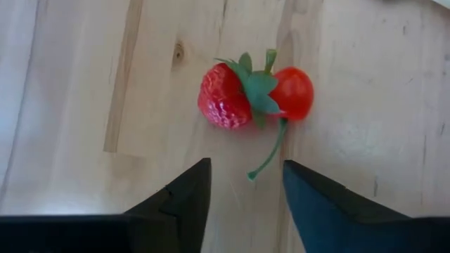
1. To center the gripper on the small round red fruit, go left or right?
right
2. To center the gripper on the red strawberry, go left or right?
left
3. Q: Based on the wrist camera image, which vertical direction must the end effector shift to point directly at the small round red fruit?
up
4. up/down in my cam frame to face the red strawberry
up
